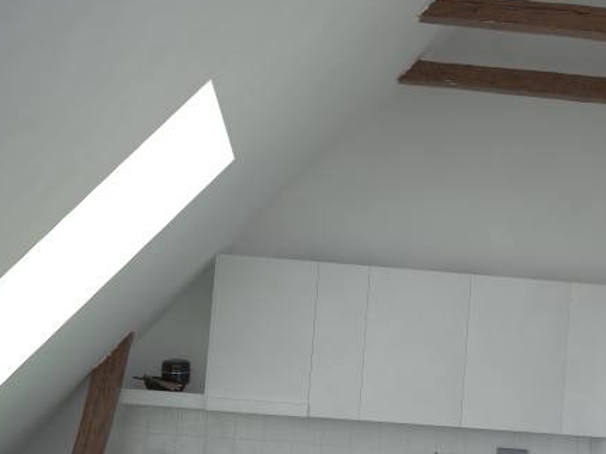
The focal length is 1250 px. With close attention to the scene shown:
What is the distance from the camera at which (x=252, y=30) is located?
3.85 metres

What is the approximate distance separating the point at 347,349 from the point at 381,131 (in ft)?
4.83

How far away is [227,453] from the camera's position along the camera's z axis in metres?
7.64

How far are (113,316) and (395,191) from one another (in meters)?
2.34

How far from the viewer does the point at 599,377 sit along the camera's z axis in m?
7.24

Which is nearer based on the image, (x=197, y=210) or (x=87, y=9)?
(x=87, y=9)

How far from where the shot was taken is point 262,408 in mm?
7197

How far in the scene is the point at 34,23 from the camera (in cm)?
248

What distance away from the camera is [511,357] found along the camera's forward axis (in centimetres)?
725

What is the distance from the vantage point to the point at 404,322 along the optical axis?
728 centimetres

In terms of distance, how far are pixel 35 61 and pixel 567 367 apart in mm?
5192

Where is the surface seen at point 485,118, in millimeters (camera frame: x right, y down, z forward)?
(1161, -687, 7894)

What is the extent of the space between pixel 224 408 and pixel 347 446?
0.91m

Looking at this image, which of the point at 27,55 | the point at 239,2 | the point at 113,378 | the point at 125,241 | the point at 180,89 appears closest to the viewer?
the point at 27,55

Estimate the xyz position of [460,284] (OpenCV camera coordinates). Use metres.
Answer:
(0.93, 0.34, 7.30)

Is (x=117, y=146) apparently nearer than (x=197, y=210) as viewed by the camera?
Yes

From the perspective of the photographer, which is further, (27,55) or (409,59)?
(409,59)

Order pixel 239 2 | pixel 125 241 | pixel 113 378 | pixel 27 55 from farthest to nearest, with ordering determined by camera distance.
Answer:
pixel 113 378, pixel 125 241, pixel 239 2, pixel 27 55

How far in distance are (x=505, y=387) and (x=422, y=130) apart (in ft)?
5.71

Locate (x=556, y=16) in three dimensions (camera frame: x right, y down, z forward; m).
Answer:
(1.25, -1.04, 6.15)

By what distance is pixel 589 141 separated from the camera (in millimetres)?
7881

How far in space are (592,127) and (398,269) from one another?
65.7 inches

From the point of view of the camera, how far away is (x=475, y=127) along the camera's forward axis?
311 inches
